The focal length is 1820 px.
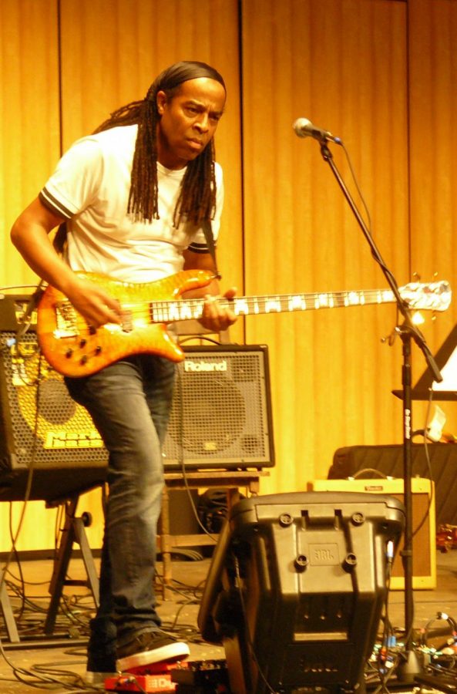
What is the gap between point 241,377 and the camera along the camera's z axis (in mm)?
8243

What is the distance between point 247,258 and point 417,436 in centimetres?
153

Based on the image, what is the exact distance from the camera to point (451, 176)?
12.2m

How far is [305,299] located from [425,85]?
6.73 metres

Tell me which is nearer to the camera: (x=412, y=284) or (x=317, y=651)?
(x=317, y=651)

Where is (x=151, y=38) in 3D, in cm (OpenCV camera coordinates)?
(-47, -186, 1104)

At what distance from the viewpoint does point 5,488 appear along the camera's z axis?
20.7ft

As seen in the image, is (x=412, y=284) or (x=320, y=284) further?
(x=320, y=284)

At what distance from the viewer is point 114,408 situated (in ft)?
15.8

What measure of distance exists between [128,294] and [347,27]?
707 cm

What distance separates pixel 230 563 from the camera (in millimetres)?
4410

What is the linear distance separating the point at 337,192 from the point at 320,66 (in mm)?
811

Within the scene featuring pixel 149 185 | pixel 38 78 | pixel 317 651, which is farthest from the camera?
pixel 38 78

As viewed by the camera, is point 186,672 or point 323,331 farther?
point 323,331

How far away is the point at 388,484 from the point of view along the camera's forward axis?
27.8 ft

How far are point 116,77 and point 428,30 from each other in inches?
94.3

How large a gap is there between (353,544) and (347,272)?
7572 mm

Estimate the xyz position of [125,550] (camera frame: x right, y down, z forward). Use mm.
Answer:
(-269, 529, 4750)

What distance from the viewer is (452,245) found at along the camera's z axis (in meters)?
12.2

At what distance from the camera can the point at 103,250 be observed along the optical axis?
510cm

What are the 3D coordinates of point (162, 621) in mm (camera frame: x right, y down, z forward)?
(-251, 1053, 6986)

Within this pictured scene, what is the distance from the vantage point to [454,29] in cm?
1226

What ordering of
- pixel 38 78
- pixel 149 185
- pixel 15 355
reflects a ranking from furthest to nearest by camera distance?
pixel 38 78 > pixel 15 355 > pixel 149 185
